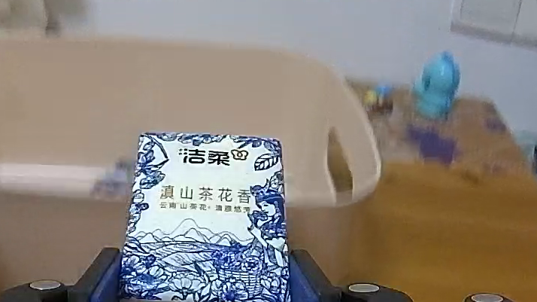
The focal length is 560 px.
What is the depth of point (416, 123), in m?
0.594
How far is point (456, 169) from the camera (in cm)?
51.2
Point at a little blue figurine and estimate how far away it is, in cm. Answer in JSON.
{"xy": [437, 85], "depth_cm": 60.1}
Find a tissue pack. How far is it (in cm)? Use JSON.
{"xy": [203, 251], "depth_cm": 13.8}
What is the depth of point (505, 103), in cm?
68.1
